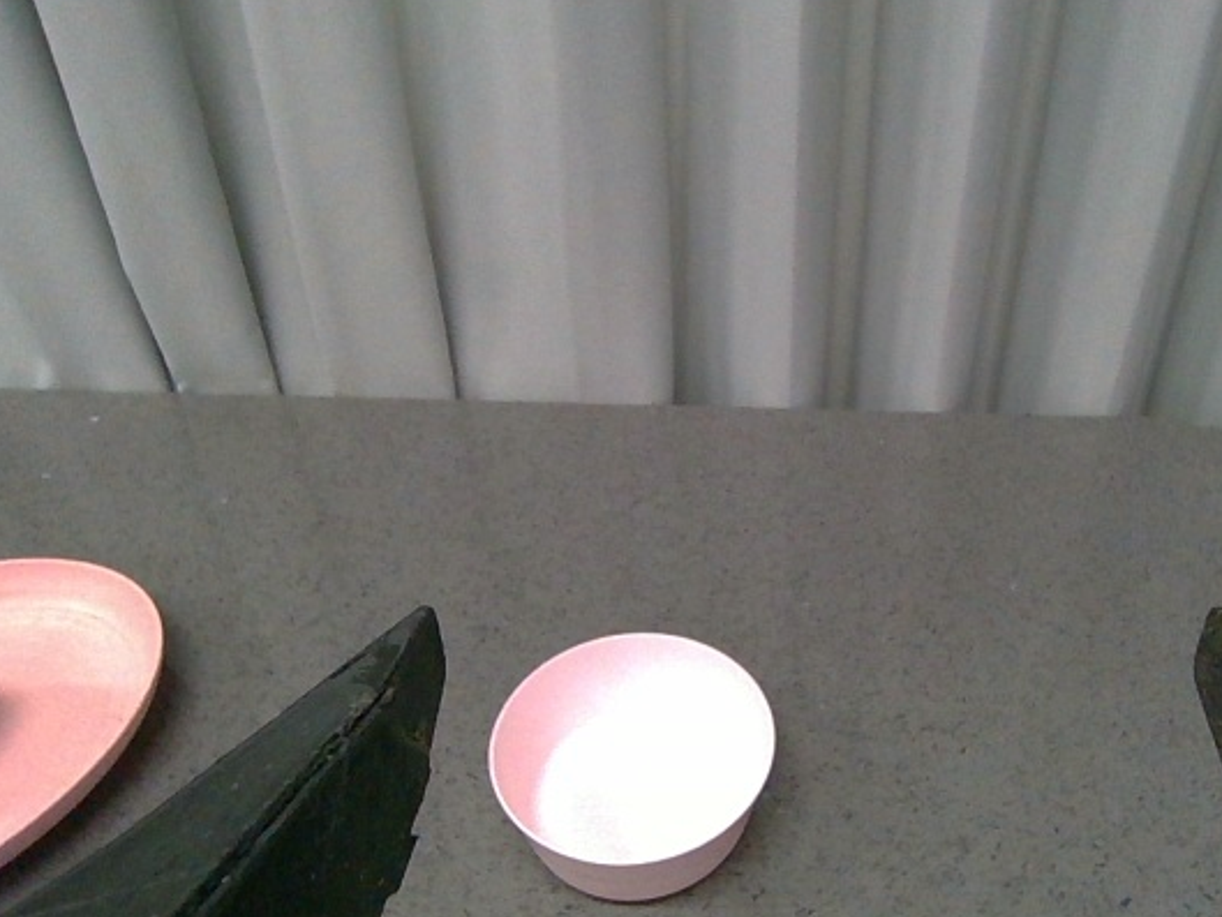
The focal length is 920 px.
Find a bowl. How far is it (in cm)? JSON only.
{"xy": [636, 742], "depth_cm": 44.4}
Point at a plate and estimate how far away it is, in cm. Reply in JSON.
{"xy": [70, 627], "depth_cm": 49.5}
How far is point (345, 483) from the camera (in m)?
0.630
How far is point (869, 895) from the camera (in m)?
0.378
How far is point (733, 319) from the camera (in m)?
0.713
